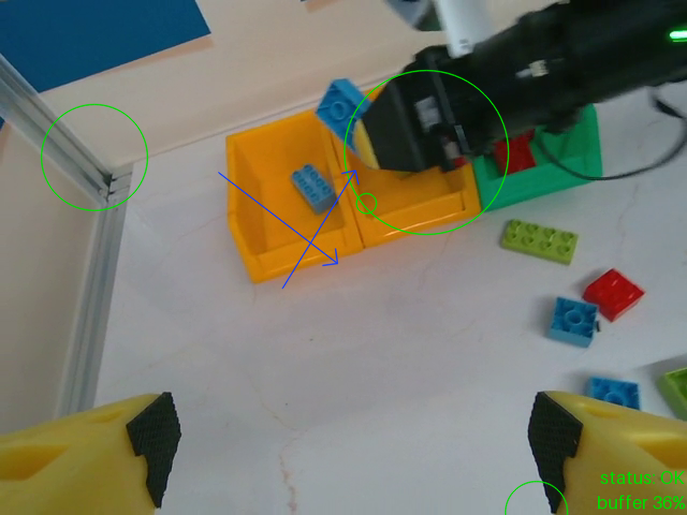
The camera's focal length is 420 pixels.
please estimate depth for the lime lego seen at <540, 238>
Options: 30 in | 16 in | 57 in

16 in

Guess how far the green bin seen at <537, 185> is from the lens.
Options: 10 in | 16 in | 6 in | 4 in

16 in

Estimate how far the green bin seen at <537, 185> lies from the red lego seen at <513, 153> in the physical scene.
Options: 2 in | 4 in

2 in

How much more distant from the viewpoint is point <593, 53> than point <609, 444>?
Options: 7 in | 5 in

5 in

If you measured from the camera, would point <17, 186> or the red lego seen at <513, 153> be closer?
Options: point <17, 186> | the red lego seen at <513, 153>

the red lego seen at <513, 153>

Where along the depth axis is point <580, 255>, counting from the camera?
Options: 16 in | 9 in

16 in

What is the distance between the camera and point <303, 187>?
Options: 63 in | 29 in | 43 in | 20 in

20 in

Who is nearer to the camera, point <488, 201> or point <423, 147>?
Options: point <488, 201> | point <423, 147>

point <423, 147>

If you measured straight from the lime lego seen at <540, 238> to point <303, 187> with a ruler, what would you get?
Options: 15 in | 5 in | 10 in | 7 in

10 in

